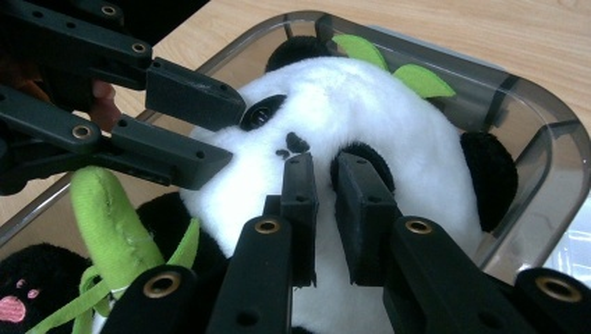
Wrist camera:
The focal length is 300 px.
| point x=99, y=205 camera depth (metres) | 0.09 |
| farther from viewpoint point x=377, y=128 vs point x=251, y=74 | point x=251, y=74 |
| depth to point x=241, y=169 (metres) | 0.10 |
| point x=344, y=144 camera range (metres) | 0.10 |
| point x=99, y=205 / point x=251, y=74 distance (metres) | 0.11 |
| depth of point x=190, y=113 (metres) | 0.13 |
